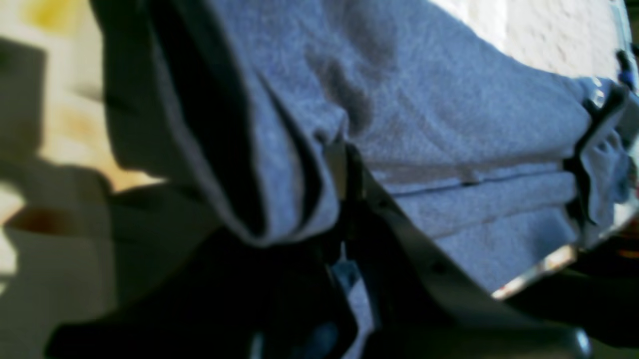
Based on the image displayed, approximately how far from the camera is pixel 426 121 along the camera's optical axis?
0.155 m

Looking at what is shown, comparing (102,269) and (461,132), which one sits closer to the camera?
(102,269)

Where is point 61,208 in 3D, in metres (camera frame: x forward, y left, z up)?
(0.080, 0.079, -0.008)

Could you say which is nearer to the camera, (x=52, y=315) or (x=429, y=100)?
(x=52, y=315)

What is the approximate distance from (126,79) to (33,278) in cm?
6.5

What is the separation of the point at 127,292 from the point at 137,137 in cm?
5.2

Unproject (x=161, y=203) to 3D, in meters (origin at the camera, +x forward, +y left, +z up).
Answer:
(0.093, 0.056, -0.007)

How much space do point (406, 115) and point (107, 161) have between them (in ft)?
0.431

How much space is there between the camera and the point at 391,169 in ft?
0.481

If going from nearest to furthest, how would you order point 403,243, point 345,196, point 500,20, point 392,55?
point 403,243 → point 345,196 → point 392,55 → point 500,20

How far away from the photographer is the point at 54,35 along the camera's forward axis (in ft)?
0.252

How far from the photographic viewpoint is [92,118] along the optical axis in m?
0.083

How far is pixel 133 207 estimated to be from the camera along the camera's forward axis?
90 mm

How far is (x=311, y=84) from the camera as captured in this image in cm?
12.1

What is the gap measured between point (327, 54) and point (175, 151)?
3.06 inches

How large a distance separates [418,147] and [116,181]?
0.452 ft

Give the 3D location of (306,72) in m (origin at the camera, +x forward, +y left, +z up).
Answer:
(0.119, 0.008, 0.049)

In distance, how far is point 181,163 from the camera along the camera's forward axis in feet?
0.297

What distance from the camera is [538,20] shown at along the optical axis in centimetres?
25.7

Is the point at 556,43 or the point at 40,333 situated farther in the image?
the point at 556,43

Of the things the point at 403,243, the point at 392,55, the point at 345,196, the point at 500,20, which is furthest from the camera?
the point at 500,20

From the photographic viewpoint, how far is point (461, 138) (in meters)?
0.172
